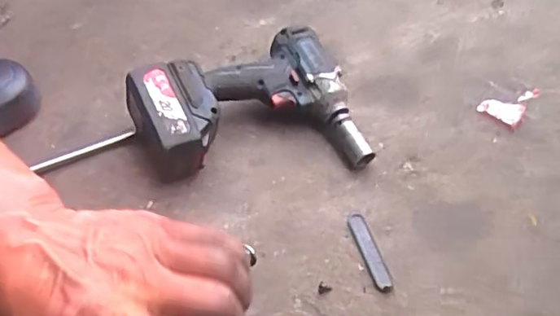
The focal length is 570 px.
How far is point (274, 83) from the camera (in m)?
0.611
